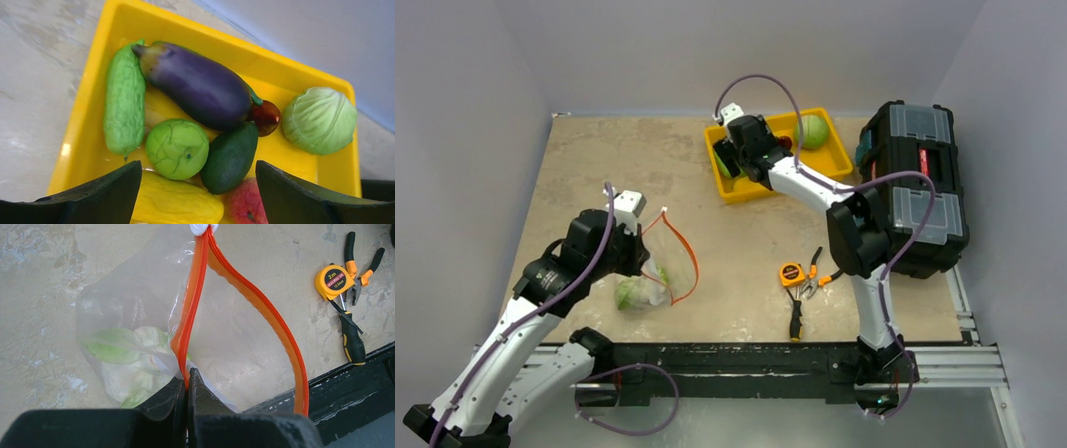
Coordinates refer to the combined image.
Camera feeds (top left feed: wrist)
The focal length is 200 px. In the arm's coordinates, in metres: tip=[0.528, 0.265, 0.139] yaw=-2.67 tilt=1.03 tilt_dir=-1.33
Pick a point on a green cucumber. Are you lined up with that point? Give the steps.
Green cucumber: pixel (123, 112)
Going straight down, the gripper lands at: (178, 165)
Offset right in the picture ~ -0.053 m
Offset up in the picture ~ 0.052 m
Picture right, in the arm's axes = (cos(yaw), sin(yaw)) = (cos(-2.67), sin(-2.67)) = (-0.891, -0.454)
Picture up, in the arm's axes = (-sin(yaw), cos(yaw)) = (0.454, -0.891)
Move = offset right * picture right + offset up * picture up = -0.053 * (-0.891, -0.454) + 0.052 * (0.454, -0.891) = (0.071, -0.022) m
Target = tip + move = (0.528, 0.265) + (0.071, -0.022) = (0.599, 0.243) m
Length of the move = sqrt(0.071**2 + (-0.022)**2) = 0.074 m
Lined up (within 0.02 m)? 0.074 >= 0.02, so no
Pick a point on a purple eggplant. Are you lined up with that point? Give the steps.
Purple eggplant: pixel (201, 91)
Going straight down, the gripper lands at: (178, 165)
Offset right in the picture ~ 0.021 m
Offset up in the picture ~ 0.074 m
Picture right, in the arm's axes = (cos(yaw), sin(yaw)) = (cos(-2.67), sin(-2.67)) = (-0.891, -0.454)
Picture up, in the arm's axes = (-sin(yaw), cos(yaw)) = (0.454, -0.891)
Move = offset right * picture right + offset up * picture up = 0.021 * (-0.891, -0.454) + 0.074 * (0.454, -0.891) = (0.015, -0.075) m
Target = tip + move = (0.528, 0.265) + (0.015, -0.075) = (0.543, 0.190) m
Length of the move = sqrt(0.015**2 + (-0.075)**2) = 0.076 m
Lined up (within 0.02 m)? 0.076 >= 0.02, so no
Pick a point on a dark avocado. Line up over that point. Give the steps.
Dark avocado: pixel (230, 156)
Going straight down, the gripper lands at: (178, 165)
Offset right in the picture ~ 0.063 m
Offset up in the picture ~ 0.009 m
Picture right, in the arm's axes = (cos(yaw), sin(yaw)) = (cos(-2.67), sin(-2.67)) = (-0.891, -0.454)
Picture up, in the arm's axes = (-sin(yaw), cos(yaw)) = (0.454, -0.891)
Move = offset right * picture right + offset up * picture up = 0.063 * (-0.891, -0.454) + 0.009 * (0.454, -0.891) = (-0.052, -0.037) m
Target = tip + move = (0.528, 0.265) + (-0.052, -0.037) = (0.476, 0.228) m
Length of the move = sqrt((-0.052)**2 + (-0.037)**2) = 0.064 m
Lined up already (within 0.02 m)? 0.064 >= 0.02, so no
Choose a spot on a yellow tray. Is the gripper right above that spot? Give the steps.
Yellow tray: pixel (116, 28)
Going straight down, the gripper lands at: (178, 165)
Offset right in the picture ~ -0.068 m
Offset up in the picture ~ 0.141 m
Picture right, in the arm's axes = (cos(yaw), sin(yaw)) = (cos(-2.67), sin(-2.67)) = (-0.891, -0.454)
Picture up, in the arm's axes = (-sin(yaw), cos(yaw)) = (0.454, -0.891)
Move = offset right * picture right + offset up * picture up = -0.068 * (-0.891, -0.454) + 0.141 * (0.454, -0.891) = (0.125, -0.095) m
Target = tip + move = (0.528, 0.265) + (0.125, -0.095) = (0.653, 0.170) m
Length of the move = sqrt(0.125**2 + (-0.095)**2) = 0.157 m
Lined up (within 0.02 m)? 0.157 >= 0.02, so no
